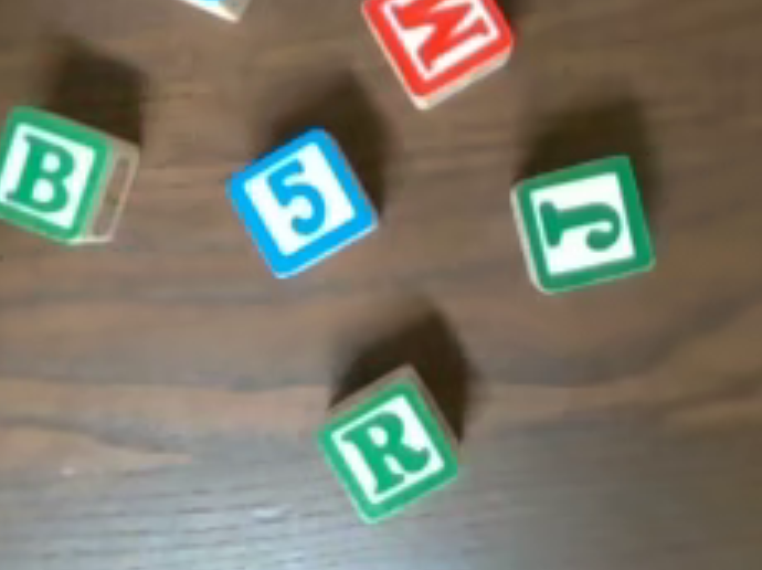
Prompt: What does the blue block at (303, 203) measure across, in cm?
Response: Close to 3.2 centimetres.

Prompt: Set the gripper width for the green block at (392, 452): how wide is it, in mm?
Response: Roughly 32 millimetres.

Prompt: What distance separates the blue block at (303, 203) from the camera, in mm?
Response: It's roughly 285 millimetres from the lens.

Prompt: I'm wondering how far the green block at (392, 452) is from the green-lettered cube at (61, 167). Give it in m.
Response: Close to 0.118 metres.

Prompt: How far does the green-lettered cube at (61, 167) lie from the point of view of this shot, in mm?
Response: Looks like 291 millimetres.

